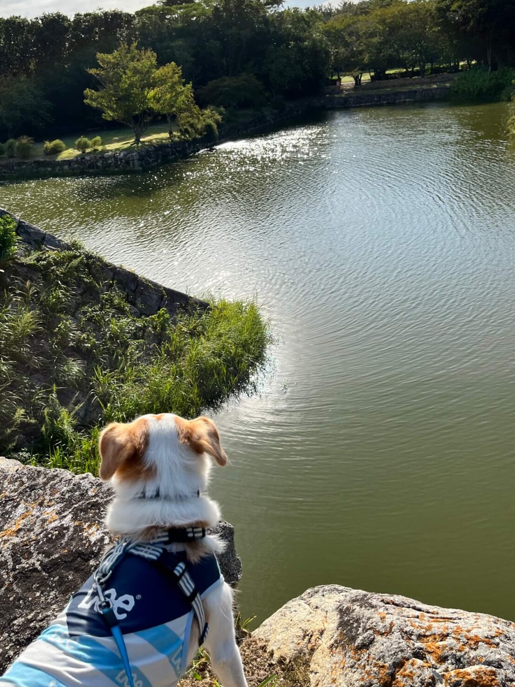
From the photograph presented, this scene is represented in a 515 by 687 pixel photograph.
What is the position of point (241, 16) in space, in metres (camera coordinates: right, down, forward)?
(-1.14, -23.94, 38.35)

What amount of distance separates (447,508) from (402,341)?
3810 mm

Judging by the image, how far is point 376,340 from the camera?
9286mm

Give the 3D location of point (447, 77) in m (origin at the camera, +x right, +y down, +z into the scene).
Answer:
(13.77, -19.29, 38.11)

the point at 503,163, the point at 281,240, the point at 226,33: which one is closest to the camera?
the point at 281,240

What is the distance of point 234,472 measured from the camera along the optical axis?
262 inches

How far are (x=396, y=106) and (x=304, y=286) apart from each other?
1119 inches

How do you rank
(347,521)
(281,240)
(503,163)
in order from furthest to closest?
(503,163) → (281,240) → (347,521)

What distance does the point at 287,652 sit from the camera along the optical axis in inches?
116

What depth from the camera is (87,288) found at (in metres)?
8.69

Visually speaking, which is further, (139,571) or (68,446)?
(68,446)

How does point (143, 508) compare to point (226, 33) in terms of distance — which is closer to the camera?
point (143, 508)

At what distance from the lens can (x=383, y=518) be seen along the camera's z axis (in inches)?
227

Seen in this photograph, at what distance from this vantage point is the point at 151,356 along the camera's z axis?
8403 millimetres

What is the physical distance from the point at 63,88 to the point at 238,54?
12901 millimetres

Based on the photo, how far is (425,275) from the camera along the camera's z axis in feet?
37.6

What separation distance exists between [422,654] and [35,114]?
38929mm

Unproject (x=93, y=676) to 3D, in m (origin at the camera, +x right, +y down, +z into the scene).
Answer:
(-0.55, 1.12, 1.82)

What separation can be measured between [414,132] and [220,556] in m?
25.8

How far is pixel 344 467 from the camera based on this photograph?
6534mm

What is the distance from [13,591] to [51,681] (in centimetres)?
107

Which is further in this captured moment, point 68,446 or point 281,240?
point 281,240

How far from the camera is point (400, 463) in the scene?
21.3ft
